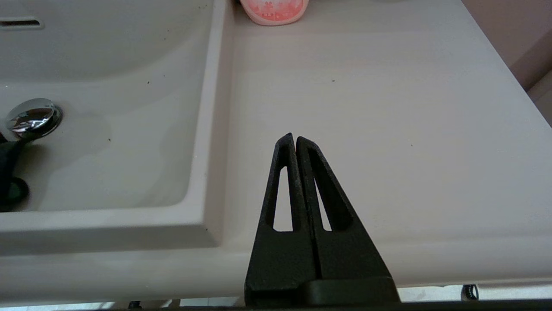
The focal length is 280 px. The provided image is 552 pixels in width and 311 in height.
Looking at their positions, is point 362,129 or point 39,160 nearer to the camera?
point 362,129

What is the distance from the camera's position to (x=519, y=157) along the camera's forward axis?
0.289m

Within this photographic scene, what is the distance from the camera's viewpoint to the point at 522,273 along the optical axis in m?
0.234

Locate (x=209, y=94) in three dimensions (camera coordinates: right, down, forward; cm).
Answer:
(-7.1, -6.5, 28.7)

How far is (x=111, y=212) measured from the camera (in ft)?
0.742

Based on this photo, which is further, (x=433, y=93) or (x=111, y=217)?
(x=433, y=93)

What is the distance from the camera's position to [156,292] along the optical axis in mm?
245

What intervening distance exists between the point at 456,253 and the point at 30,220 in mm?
365

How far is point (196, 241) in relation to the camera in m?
0.245

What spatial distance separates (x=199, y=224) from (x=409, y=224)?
7.53 inches

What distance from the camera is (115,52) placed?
419 mm

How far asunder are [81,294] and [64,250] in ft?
0.143

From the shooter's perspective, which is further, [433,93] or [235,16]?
[235,16]

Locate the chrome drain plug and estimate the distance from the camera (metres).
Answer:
[32,115], 0.401 metres

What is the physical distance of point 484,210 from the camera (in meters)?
0.262

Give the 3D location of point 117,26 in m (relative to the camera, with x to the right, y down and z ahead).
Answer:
(-0.231, -0.188, 0.395)

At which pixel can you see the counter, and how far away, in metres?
(367,108), 0.333 metres

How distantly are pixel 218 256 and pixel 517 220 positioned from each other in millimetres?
281

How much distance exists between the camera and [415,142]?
1.003 feet
